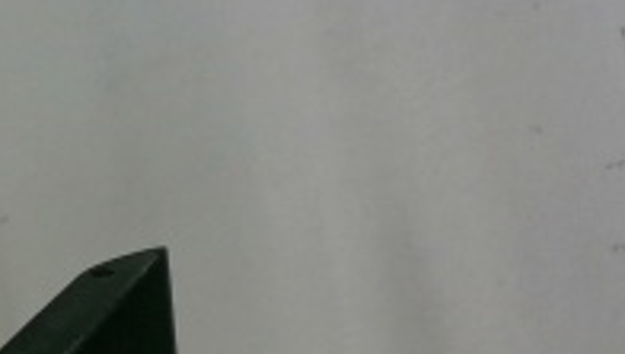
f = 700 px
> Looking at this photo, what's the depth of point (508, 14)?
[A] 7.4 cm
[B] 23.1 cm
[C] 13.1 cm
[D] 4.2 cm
[B] 23.1 cm
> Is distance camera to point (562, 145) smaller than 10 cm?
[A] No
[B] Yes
[A] No
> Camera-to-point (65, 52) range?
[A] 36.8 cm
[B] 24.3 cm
[B] 24.3 cm
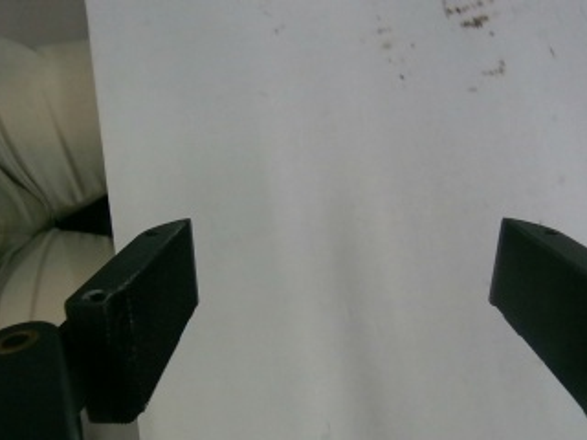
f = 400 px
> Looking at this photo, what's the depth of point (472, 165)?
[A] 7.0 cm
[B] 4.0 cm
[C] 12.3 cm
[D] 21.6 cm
[D] 21.6 cm
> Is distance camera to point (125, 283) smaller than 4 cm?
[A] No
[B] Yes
[A] No
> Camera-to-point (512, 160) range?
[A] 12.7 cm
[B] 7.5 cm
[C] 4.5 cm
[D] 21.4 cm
[D] 21.4 cm
